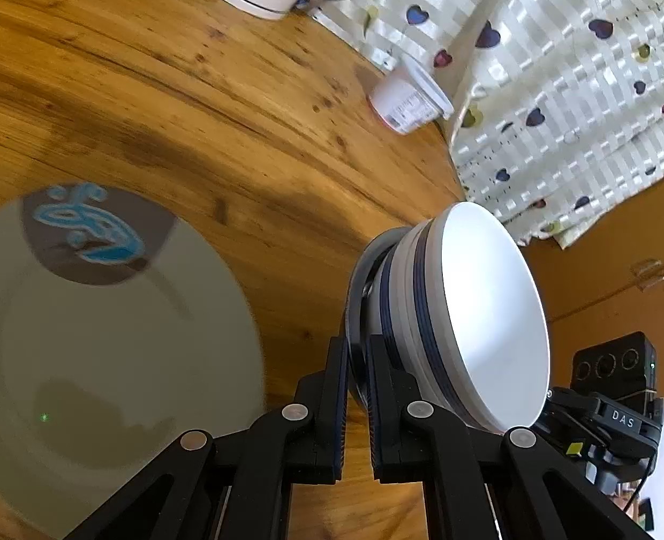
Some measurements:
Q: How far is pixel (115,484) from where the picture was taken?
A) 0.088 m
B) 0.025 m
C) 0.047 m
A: A) 0.088 m
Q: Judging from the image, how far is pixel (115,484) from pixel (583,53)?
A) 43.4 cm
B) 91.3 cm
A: B) 91.3 cm
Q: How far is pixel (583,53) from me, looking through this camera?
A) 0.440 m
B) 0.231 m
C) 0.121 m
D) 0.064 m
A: A) 0.440 m
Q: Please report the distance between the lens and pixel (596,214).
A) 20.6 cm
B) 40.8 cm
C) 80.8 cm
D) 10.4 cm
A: C) 80.8 cm
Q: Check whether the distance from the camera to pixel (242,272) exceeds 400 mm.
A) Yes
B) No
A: B) No
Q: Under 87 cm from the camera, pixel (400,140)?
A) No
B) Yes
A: B) Yes
